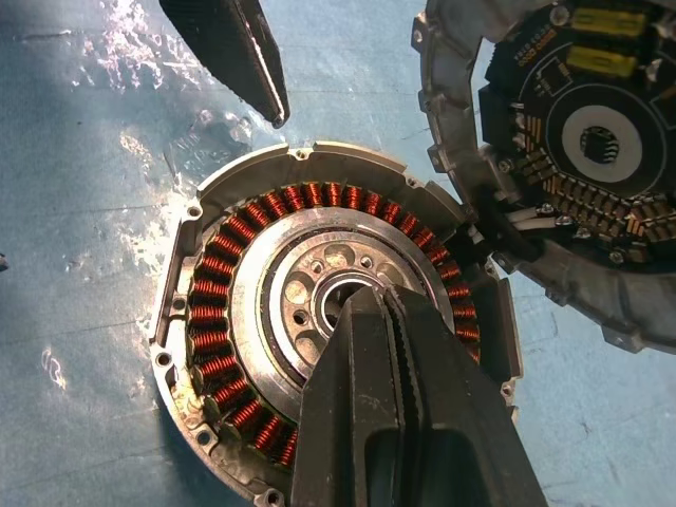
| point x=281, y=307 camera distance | 0.100 metres. |
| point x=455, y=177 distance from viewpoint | 0.113 metres. |
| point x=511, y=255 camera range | 0.111 metres. |
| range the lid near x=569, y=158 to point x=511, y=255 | 0.031 metres. |
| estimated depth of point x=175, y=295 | 0.095 metres. |
